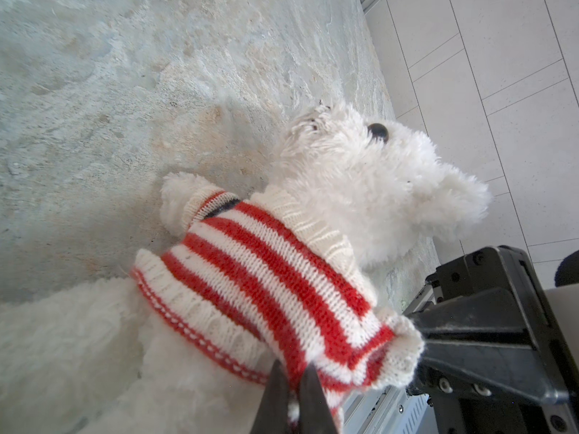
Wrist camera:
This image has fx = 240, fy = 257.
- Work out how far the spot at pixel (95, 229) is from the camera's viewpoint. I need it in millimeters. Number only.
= 166
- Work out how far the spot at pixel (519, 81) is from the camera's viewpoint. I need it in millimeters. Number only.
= 538
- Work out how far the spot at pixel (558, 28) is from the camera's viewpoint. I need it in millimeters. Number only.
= 495
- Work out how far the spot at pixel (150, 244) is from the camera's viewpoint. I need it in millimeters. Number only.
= 186
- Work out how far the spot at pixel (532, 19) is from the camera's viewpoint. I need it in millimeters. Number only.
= 517
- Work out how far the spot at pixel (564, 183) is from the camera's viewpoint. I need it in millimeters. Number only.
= 509
